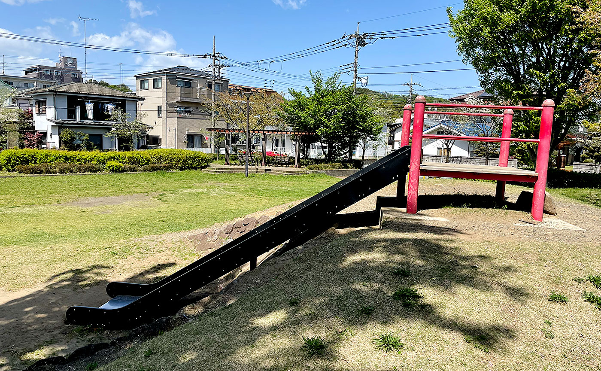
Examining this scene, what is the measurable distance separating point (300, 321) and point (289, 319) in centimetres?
11

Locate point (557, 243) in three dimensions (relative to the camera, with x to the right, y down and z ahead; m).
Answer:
(2.90, 0.66, 4.64)

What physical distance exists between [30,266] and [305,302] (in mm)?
5362

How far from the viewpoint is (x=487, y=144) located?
26.4 meters

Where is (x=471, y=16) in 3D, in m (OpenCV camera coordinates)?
(6.85, -6.76, 16.44)

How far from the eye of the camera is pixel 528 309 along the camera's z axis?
3.21 m

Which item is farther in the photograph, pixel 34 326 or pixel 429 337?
pixel 34 326

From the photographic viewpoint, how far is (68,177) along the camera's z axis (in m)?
19.5

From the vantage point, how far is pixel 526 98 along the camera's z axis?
627 inches

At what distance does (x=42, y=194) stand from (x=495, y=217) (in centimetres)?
1445

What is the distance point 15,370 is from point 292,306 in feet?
7.96

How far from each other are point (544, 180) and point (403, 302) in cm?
369

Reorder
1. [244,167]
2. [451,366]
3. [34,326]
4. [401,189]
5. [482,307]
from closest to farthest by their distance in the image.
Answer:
[451,366] < [482,307] < [34,326] < [401,189] < [244,167]

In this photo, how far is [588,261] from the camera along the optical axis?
13.3 feet

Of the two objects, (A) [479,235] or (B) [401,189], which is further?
(B) [401,189]

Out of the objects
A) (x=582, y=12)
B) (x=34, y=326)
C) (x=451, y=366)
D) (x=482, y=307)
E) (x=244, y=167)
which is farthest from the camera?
(x=244, y=167)

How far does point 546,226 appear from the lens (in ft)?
18.2

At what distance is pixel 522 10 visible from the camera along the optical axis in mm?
14727

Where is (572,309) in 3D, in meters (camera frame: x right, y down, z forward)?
(2.12, 0.97, 3.21)

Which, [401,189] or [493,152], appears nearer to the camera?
[401,189]

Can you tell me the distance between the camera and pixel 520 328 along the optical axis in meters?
2.99

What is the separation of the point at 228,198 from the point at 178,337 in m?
10.9

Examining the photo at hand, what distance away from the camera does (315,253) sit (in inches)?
187
